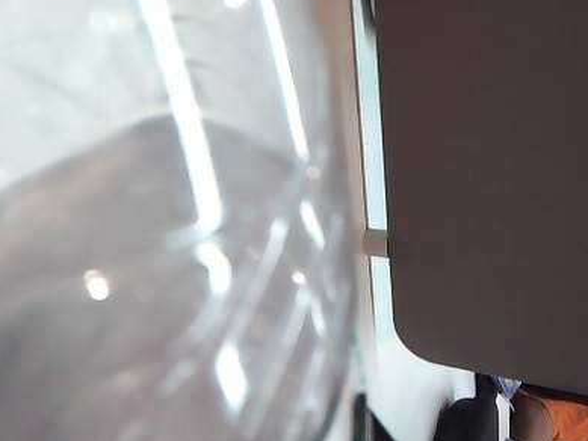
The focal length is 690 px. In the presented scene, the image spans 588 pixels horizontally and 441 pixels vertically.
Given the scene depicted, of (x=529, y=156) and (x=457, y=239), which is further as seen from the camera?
(x=457, y=239)

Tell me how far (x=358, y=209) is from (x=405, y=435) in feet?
1.005

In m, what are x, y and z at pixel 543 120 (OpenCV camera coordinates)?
(0.163, -0.066, 0.460)

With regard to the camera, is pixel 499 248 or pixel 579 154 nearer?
pixel 579 154

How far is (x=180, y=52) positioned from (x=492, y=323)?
1.111 ft

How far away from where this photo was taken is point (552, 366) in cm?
53.3

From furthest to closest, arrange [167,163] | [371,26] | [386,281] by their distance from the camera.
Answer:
1. [386,281]
2. [371,26]
3. [167,163]

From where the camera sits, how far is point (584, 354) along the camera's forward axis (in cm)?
51.6

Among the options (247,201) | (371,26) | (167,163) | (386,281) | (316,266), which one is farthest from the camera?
(386,281)

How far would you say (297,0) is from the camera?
1.386 feet

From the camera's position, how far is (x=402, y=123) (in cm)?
51.0

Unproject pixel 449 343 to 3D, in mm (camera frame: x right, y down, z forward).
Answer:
(123, 97, 569)

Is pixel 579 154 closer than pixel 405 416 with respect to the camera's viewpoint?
Yes

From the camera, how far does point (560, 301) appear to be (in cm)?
50.8

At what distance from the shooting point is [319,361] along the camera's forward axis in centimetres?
50.6

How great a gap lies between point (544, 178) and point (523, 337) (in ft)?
0.423

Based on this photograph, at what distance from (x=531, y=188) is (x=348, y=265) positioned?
0.484 ft

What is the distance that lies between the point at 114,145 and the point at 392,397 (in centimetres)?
48.0

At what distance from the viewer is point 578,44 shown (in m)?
0.431

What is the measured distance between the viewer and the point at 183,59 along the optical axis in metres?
0.325

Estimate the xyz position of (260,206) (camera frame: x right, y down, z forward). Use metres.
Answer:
(-0.020, -0.009, 0.408)

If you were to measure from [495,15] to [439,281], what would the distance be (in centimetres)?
20.8

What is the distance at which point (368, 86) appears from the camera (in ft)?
1.806
